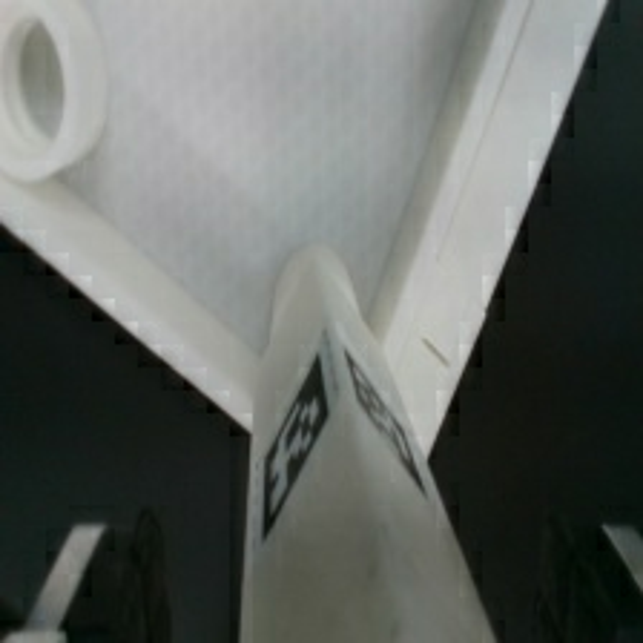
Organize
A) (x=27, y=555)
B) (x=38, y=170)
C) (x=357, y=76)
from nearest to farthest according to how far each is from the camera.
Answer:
(x=38, y=170) → (x=357, y=76) → (x=27, y=555)

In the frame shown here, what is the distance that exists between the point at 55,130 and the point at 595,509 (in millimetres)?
241

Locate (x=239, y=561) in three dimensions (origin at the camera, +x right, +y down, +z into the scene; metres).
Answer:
(-0.038, 0.061, 0.201)

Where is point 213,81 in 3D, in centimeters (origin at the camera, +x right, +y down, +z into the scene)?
(-4.1, -4.8, 16.4)

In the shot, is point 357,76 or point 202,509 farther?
point 202,509

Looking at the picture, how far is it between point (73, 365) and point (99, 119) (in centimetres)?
5.8

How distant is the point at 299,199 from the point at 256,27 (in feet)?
0.12

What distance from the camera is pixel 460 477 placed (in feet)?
0.66

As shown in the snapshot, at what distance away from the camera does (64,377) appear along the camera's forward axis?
0.18 meters

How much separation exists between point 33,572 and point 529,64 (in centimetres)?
22.4

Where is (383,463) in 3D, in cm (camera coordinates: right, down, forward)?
(1.0, 1.5, 8.0)

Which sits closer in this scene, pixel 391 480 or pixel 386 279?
pixel 391 480

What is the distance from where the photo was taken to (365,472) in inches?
2.83

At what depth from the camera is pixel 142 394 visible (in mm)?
184

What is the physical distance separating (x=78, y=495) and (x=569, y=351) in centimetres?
20.9

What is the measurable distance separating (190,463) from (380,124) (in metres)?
0.11

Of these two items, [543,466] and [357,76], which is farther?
[543,466]

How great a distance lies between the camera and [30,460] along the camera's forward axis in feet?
0.61

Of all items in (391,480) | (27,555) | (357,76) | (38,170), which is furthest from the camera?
(27,555)

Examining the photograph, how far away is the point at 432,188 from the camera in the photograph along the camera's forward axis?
156 millimetres

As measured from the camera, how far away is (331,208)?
174 millimetres

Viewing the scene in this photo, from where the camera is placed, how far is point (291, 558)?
0.260 ft

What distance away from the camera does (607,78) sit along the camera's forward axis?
175mm
